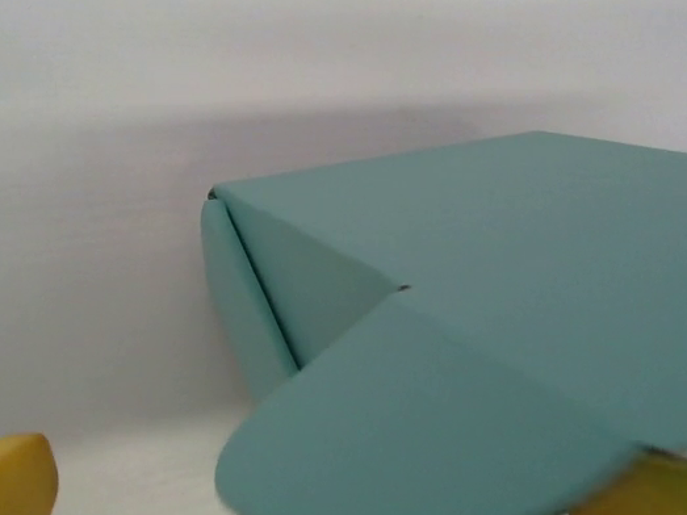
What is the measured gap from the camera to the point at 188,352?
0.17 m

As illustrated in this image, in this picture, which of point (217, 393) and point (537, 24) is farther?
point (537, 24)

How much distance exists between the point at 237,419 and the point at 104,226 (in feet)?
0.26

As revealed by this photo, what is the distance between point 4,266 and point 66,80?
69mm

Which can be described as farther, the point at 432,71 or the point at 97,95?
the point at 432,71

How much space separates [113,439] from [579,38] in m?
0.29

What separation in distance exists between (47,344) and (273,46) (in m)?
0.14

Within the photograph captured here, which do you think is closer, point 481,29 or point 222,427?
point 222,427

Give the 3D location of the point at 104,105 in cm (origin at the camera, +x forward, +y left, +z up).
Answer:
(18.0, 8.5, 5.4)

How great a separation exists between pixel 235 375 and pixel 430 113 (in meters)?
0.14

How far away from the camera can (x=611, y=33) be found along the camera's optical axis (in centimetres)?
29.4

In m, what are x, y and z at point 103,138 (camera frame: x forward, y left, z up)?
(0.177, 0.085, 0.042)

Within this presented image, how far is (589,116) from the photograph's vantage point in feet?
0.90

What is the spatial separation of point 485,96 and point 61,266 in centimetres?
19.7

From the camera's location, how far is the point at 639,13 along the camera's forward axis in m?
0.31

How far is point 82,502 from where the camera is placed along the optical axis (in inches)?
5.87

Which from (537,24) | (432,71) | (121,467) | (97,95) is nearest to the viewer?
(121,467)

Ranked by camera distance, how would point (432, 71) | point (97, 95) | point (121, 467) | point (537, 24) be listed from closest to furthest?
1. point (121, 467)
2. point (97, 95)
3. point (432, 71)
4. point (537, 24)

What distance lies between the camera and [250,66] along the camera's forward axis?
0.20 metres

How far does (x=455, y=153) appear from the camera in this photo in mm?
187

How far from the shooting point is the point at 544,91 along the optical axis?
0.868 feet

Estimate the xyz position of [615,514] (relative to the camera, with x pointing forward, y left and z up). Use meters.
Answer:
(0.082, -0.042, -0.040)

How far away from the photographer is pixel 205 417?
0.553 feet
